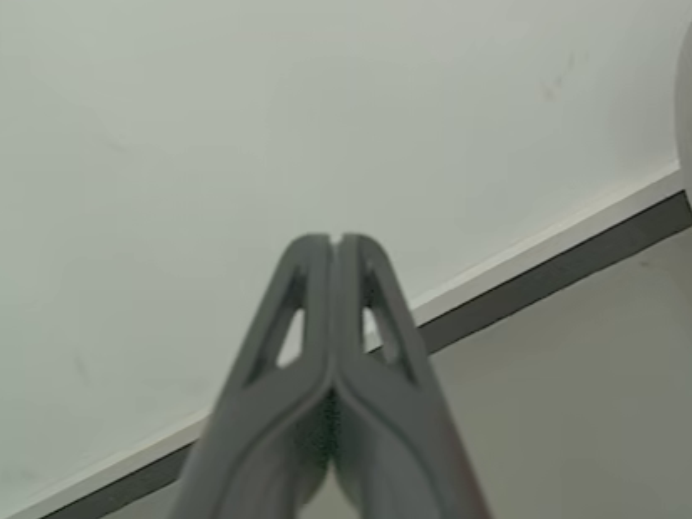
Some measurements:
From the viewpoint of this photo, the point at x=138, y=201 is 756 millimeters away.
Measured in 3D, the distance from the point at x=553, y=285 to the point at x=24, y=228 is 518 millimeters.
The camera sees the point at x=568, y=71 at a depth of 694 millimeters.
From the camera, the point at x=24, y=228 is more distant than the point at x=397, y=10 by 112 millimeters.
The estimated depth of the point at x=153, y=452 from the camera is 932 millimeters.
